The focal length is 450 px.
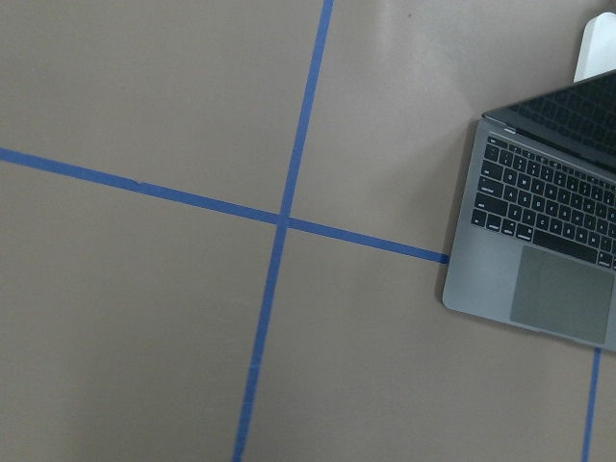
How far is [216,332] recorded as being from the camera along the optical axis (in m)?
0.400

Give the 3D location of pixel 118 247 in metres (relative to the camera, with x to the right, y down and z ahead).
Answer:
(-0.162, 0.013, 0.382)

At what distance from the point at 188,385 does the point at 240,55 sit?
30.5 centimetres

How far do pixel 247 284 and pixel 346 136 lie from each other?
17.6cm

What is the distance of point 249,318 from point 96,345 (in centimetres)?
12.9

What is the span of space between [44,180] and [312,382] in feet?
0.963

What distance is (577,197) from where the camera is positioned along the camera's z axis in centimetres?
51.8

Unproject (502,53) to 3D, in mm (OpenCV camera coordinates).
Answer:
(220, -203, 504)

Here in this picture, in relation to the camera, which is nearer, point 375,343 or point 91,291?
point 91,291

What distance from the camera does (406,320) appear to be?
45.2cm

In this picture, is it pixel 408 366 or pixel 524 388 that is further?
pixel 524 388

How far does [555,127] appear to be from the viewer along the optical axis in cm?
46.5

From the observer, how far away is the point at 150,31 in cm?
39.9

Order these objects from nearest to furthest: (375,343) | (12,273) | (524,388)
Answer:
(12,273) < (375,343) < (524,388)

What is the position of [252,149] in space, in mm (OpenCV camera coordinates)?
(-52, -78, 418)

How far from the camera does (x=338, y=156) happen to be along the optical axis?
1.450 feet

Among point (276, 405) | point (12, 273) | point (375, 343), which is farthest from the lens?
point (375, 343)

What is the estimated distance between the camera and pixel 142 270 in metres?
0.386

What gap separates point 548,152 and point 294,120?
298 mm

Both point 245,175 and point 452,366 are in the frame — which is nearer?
point 245,175

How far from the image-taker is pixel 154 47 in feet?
1.309

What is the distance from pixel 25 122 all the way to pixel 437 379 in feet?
1.468

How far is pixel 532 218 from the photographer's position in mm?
496
